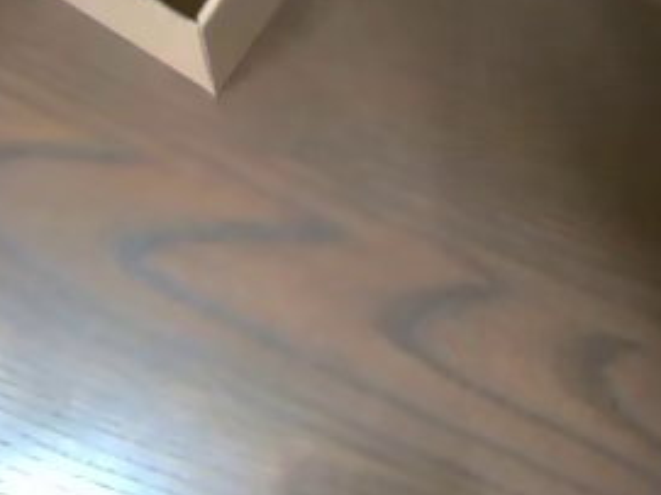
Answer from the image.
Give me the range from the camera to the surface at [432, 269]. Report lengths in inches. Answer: Maybe 16.0 inches.
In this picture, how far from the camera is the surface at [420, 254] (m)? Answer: Approximately 0.406 meters.
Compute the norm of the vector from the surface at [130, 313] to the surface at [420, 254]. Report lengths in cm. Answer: It's about 14.8 centimeters.
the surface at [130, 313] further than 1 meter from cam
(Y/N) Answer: N
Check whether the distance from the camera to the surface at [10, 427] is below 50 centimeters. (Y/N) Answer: Y
